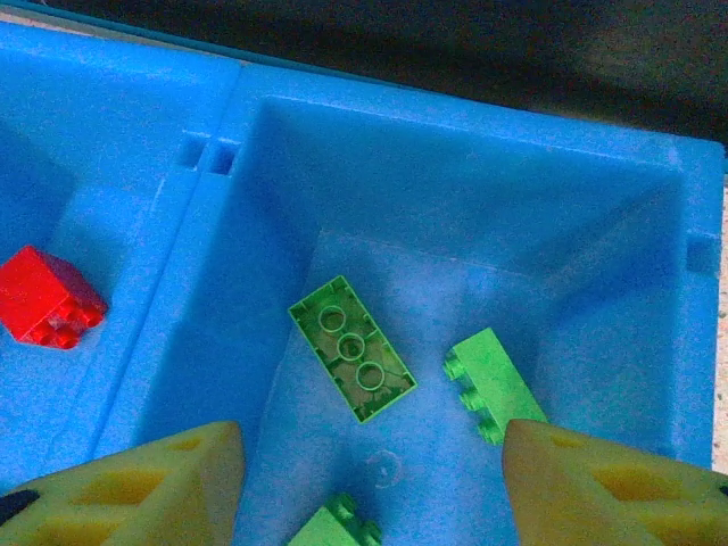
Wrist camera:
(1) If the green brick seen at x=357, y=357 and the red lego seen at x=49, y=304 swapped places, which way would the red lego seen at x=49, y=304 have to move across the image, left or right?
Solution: right
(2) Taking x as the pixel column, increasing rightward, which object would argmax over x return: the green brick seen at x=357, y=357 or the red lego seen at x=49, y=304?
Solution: the green brick
